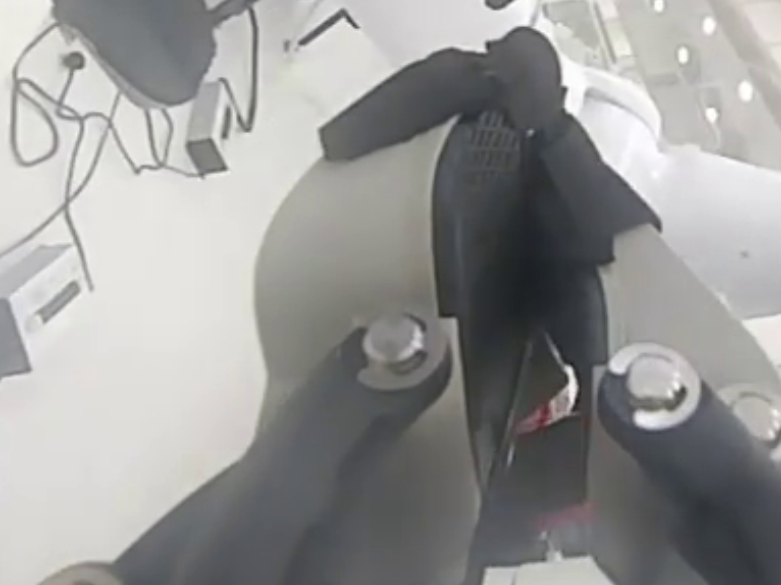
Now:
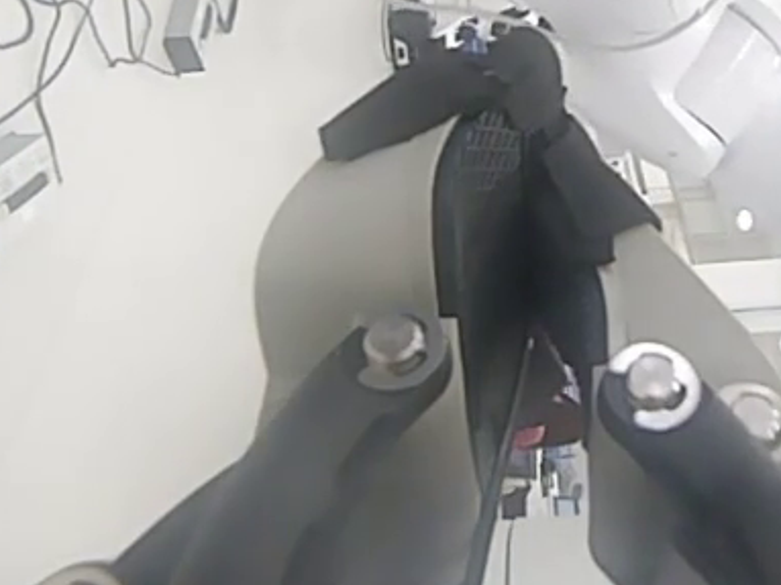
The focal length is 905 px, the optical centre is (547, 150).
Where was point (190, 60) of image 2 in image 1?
[213, 160]
